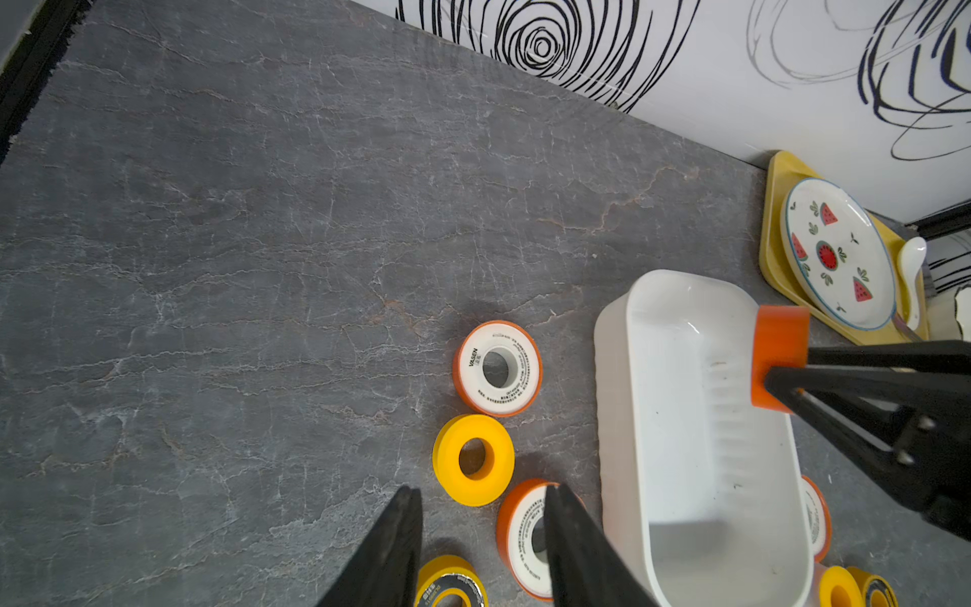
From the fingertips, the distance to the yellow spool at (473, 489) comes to 6.3 in.
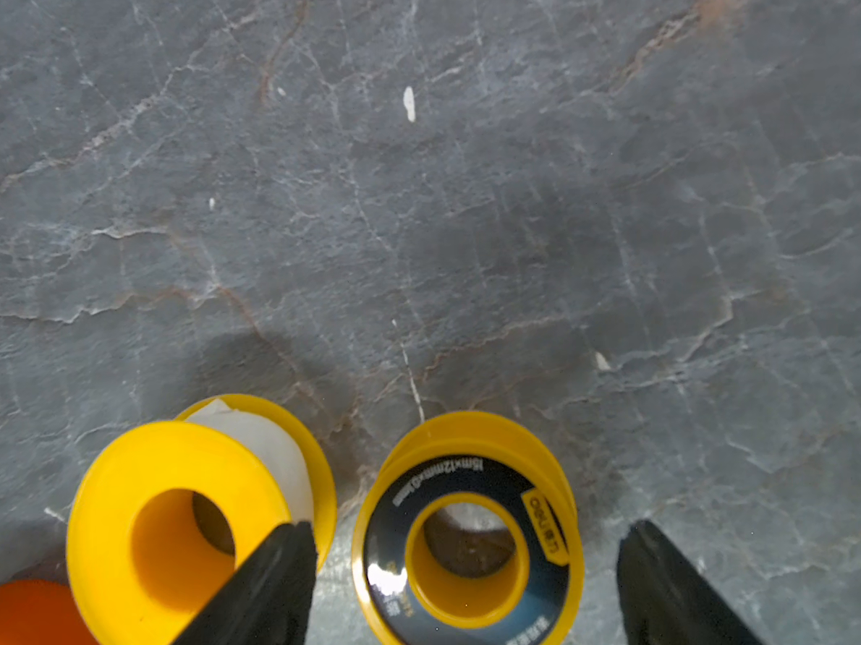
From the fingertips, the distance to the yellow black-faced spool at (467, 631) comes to 1.3 in.
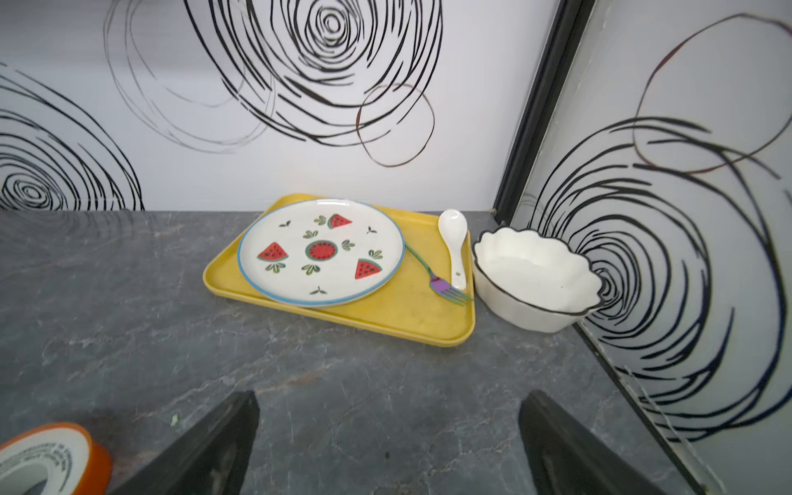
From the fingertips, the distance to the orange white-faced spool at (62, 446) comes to 9.3 in.
